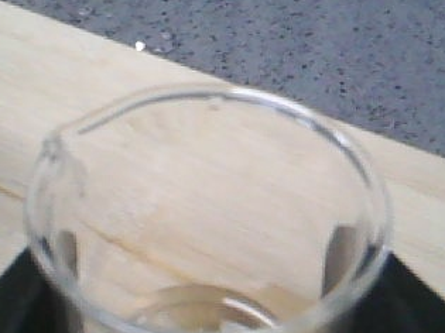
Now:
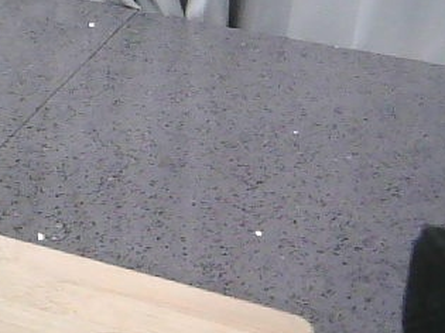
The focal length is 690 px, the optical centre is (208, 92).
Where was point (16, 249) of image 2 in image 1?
[104, 50]
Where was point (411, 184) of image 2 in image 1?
out of view
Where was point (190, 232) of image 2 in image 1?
[350, 62]
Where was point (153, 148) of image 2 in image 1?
out of view
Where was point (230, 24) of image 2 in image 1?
out of view
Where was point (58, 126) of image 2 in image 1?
out of view
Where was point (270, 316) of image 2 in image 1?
out of view
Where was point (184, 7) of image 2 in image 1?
out of view
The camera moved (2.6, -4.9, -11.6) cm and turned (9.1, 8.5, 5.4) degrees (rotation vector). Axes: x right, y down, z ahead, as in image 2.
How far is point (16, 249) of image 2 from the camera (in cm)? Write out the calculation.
Match in image 1: (104, 50)
Lens distortion: small
Without the rotation = (104, 50) rotated by (-9.1, -8.5, -5.4) degrees = (-3, 176)
Disparity in y = 176 - 249 = -73 px
Pixels from centre = 176 - 92 = 84 px
Depth = (focal length · move down - pixels from centre · move ahead) / disparity = (690 · (-4.9) - 84 · (-11.6)) / (-73) = (-3381 - (-974.4)) / (-73) = -2406.6 / (-73) = 33.0 cm
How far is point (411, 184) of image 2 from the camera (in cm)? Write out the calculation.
Match in image 1: out of view, so can't triangulate
Estimated depth ≈ 43.4 cm
